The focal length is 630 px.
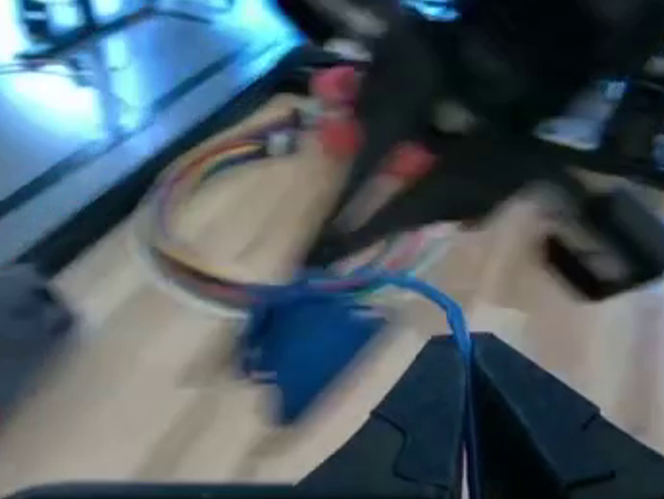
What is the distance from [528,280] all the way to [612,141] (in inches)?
8.28

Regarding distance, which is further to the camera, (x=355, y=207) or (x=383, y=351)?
(x=383, y=351)

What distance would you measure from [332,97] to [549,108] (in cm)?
38.6

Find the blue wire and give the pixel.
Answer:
(455, 316)

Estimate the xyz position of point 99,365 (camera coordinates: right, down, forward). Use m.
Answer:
(-0.145, 0.072, 0.402)

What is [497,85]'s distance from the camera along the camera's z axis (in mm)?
219

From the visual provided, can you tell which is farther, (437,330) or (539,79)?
(437,330)

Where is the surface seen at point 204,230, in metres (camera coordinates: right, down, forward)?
(-0.100, -0.015, 0.508)

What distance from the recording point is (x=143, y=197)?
21.03 inches

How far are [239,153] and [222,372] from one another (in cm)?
25.3

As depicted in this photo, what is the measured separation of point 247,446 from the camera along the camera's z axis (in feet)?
1.173

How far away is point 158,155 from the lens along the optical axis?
564 mm

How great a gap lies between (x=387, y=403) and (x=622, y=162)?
23.21 inches

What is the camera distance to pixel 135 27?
128.74 inches

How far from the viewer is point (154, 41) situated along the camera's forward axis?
315.9 cm

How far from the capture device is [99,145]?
2.328 m

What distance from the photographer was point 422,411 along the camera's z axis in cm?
7.3

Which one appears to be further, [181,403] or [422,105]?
[181,403]
